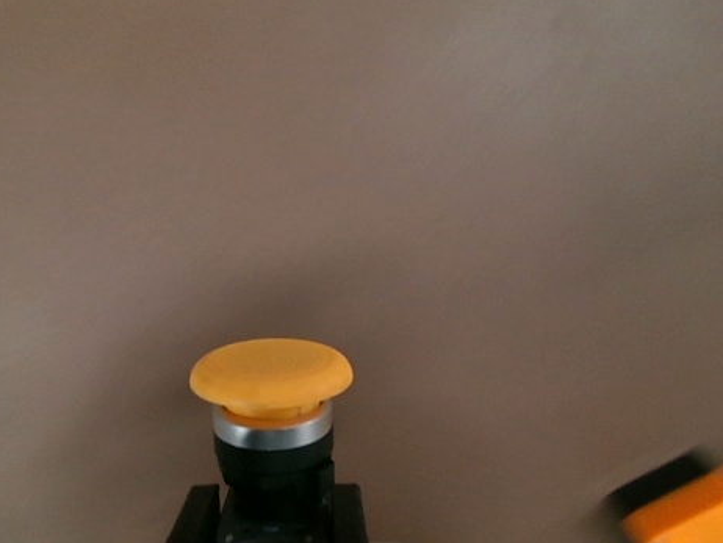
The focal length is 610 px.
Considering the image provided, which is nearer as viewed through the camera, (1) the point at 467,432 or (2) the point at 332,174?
(2) the point at 332,174

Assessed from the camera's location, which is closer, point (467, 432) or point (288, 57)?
point (288, 57)

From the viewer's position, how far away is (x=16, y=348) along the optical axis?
44.8 centimetres

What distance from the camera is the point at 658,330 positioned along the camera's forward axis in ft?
1.442

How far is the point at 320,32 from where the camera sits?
0.410 metres

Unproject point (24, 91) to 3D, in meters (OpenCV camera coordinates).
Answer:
(-0.241, -0.129, 0.418)

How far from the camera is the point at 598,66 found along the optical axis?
41.2 cm

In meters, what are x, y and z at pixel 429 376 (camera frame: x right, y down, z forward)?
(0.049, 0.077, 0.447)

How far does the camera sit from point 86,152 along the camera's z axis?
42.4cm

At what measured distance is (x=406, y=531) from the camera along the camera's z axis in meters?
0.467

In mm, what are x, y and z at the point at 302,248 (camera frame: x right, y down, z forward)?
(-43, -17, 434)

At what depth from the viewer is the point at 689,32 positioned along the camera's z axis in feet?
1.338

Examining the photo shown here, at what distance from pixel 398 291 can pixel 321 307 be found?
2.22 inches

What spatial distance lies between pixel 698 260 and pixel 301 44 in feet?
1.011

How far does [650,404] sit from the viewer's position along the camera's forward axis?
1.470ft

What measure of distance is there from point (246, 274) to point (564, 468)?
276mm

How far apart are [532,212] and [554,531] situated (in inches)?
9.60

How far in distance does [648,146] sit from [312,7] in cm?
24.2

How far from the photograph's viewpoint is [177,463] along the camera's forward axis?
46.1 centimetres

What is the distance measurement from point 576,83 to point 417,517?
1.090 feet

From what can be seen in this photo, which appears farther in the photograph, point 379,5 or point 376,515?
point 376,515
